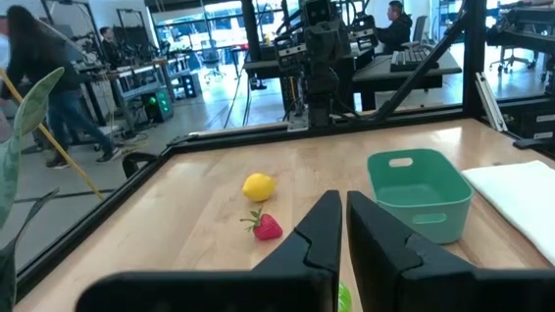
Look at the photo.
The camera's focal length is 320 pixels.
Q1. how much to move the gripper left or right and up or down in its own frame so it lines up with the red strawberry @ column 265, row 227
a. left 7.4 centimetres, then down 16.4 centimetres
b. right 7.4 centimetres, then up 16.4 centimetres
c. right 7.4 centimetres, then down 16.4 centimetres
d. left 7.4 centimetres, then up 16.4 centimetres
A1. a. left 7.4 centimetres, then down 16.4 centimetres

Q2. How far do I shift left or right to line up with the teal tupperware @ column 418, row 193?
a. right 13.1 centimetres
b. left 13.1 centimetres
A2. a. right 13.1 centimetres

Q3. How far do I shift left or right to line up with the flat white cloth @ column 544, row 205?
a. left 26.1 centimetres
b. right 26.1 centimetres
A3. b. right 26.1 centimetres

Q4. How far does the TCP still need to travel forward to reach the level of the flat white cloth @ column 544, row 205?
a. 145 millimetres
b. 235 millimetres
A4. b. 235 millimetres

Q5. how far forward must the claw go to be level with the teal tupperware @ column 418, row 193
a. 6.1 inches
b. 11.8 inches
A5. b. 11.8 inches

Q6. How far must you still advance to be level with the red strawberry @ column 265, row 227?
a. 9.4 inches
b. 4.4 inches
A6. a. 9.4 inches

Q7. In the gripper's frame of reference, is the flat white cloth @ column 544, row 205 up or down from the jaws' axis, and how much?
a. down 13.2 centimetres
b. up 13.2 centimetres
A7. a. down 13.2 centimetres

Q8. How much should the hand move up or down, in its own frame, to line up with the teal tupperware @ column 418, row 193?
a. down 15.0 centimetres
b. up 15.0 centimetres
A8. a. down 15.0 centimetres

